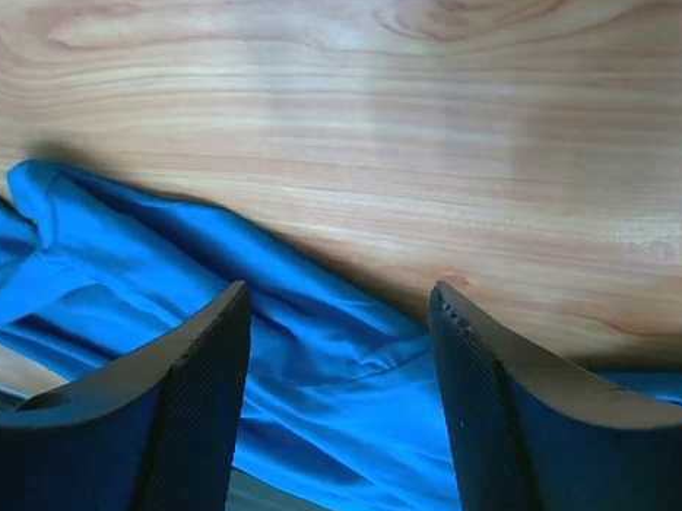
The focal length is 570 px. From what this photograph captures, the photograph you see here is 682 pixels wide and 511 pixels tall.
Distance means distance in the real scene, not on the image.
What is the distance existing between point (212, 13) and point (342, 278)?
0.362ft

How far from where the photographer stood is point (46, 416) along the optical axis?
0.062m

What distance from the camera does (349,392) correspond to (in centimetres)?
22.3

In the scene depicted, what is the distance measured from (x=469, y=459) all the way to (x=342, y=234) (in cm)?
11.4

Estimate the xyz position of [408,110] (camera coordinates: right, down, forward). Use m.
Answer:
(0.019, -0.042, 0.159)

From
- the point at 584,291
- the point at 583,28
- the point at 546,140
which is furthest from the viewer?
the point at 584,291

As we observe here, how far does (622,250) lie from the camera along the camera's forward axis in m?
0.165

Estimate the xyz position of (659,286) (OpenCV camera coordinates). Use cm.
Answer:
(9.6, 0.9, 17.0)

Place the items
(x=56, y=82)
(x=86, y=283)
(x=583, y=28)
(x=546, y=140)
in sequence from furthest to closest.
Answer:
(x=86, y=283), (x=56, y=82), (x=546, y=140), (x=583, y=28)

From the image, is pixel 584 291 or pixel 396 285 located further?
pixel 396 285

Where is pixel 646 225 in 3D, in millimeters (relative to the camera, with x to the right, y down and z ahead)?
(85, -8, 156)

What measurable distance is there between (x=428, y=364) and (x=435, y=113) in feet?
0.306

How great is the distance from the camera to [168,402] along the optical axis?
81 mm

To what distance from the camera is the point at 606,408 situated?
0.226 feet

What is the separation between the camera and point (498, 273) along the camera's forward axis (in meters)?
0.192

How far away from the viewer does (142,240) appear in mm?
229

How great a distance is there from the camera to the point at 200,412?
0.322 ft

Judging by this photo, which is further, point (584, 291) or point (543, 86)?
point (584, 291)

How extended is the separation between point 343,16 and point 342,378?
0.453ft

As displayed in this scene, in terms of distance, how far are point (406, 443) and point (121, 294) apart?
0.136 m

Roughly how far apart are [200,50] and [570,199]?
4.71 inches

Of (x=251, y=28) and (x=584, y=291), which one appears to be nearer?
(x=251, y=28)

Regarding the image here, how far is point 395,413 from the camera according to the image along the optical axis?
0.221m
